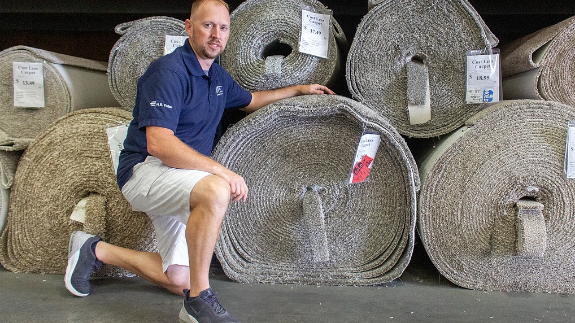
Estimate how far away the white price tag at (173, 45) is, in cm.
144.4
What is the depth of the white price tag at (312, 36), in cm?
140.5
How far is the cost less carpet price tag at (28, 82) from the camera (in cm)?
150.7
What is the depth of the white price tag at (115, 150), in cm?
138.8
